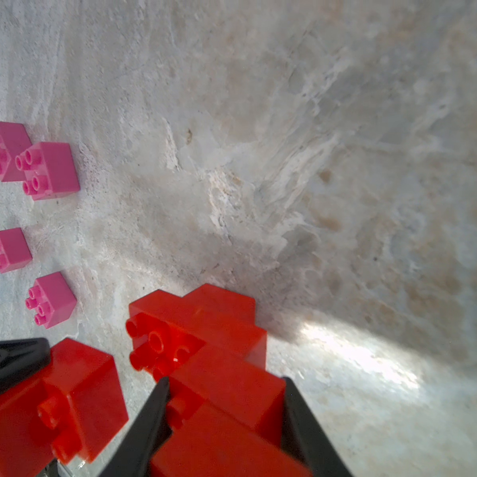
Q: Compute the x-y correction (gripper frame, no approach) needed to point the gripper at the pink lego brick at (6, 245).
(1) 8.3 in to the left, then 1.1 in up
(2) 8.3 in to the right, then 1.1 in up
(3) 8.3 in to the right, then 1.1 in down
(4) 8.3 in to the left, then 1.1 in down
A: (4) 8.3 in to the left, then 1.1 in down
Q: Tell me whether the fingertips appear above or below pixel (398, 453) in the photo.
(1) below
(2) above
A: (2) above
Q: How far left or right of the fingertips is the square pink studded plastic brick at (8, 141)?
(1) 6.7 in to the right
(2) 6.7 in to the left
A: (2) 6.7 in to the left
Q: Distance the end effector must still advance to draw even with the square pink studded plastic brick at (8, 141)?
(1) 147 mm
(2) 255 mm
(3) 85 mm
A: (1) 147 mm
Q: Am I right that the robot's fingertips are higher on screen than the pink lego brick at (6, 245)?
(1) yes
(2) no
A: (2) no
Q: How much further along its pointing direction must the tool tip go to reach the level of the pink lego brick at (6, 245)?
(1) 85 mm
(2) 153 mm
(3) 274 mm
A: (2) 153 mm
